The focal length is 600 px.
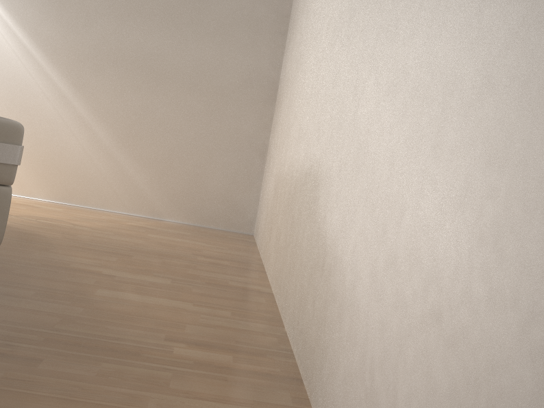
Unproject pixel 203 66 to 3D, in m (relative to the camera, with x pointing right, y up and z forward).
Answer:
(-0.52, 1.05, 4.50)

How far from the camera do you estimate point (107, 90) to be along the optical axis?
176 inches

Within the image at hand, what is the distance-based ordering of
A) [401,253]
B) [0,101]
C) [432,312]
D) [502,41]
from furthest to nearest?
[0,101], [401,253], [432,312], [502,41]

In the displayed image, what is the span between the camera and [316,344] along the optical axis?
166 cm

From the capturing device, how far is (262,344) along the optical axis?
203 centimetres

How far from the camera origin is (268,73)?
454 cm

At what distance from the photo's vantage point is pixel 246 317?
231 cm

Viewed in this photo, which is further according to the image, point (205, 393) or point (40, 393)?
point (205, 393)

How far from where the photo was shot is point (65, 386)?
1.45 meters

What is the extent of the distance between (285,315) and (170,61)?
276cm

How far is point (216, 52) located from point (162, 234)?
1501 millimetres

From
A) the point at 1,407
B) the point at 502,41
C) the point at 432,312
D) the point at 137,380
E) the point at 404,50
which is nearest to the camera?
the point at 502,41

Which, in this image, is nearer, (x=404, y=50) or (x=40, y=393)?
(x=404, y=50)

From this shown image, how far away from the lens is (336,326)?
1.46m

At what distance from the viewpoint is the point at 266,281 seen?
304 cm

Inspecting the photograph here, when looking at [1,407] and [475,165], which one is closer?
[475,165]

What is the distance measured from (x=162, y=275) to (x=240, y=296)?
15.2 inches

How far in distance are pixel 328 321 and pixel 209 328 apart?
658 mm

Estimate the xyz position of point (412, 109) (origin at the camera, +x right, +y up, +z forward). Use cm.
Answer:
(26, 17, 109)

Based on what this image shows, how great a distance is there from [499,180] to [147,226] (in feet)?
11.9

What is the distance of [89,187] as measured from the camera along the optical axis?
4.51 meters

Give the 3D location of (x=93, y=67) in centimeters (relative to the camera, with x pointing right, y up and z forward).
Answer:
(-136, 103, 443)

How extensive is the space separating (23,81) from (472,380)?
438 cm
